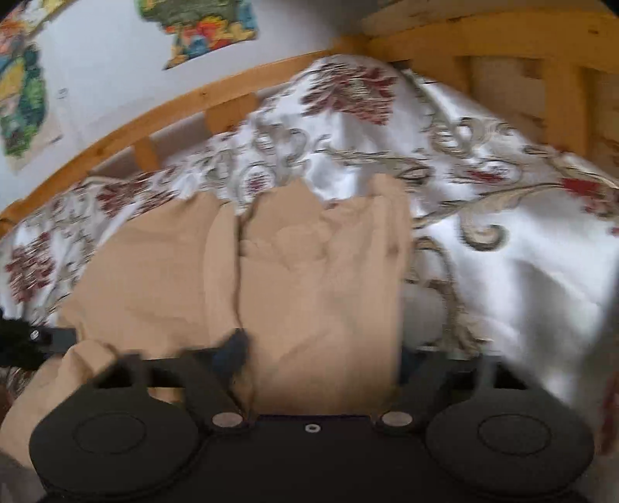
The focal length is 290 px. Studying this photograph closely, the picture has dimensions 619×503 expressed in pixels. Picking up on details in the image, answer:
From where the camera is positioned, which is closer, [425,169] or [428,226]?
[428,226]

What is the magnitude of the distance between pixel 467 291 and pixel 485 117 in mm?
229

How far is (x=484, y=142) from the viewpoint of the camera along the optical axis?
0.726 ft

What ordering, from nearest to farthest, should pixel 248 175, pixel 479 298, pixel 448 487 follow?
pixel 448 487 < pixel 479 298 < pixel 248 175

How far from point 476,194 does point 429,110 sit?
23.8 centimetres

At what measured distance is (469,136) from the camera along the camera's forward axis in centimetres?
23.8

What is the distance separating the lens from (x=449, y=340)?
4.64 inches

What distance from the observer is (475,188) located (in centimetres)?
16.4

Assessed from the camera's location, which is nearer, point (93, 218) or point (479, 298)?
point (479, 298)

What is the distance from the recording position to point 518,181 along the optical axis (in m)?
0.14

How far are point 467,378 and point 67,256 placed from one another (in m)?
0.65

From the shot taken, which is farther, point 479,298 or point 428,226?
point 428,226

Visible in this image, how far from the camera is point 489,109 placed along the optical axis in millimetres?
274

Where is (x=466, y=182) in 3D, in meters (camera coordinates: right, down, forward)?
(0.112, -0.062, 0.184)

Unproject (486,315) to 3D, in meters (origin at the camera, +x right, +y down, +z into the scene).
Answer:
(0.074, 0.020, 0.107)

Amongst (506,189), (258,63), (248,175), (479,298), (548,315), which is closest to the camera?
(548,315)

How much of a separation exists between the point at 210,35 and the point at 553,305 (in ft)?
2.53

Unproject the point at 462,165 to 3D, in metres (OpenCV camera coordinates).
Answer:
(0.133, -0.091, 0.221)

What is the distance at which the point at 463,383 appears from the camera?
0.237 ft

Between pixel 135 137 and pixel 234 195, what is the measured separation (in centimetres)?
39.4

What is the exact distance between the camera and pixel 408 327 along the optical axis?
0.454ft

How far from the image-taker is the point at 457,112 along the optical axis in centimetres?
26.0

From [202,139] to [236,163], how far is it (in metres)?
0.27
